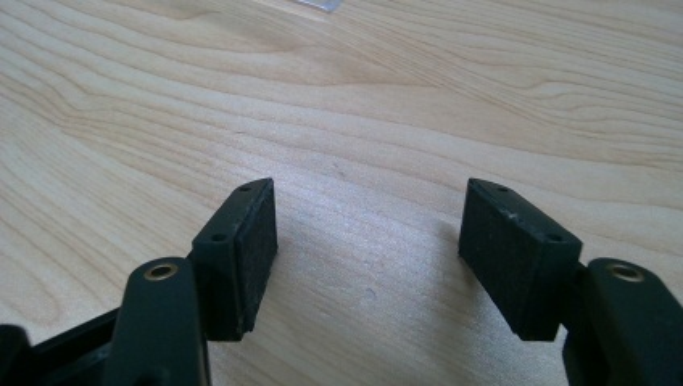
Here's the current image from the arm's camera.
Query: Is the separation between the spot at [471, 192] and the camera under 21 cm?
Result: Yes
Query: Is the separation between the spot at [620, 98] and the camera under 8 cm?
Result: No
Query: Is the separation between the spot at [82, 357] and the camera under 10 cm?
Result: Yes
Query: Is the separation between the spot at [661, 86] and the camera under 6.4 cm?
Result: No
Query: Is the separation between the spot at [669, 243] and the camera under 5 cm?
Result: No
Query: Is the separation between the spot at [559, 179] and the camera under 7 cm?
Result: No
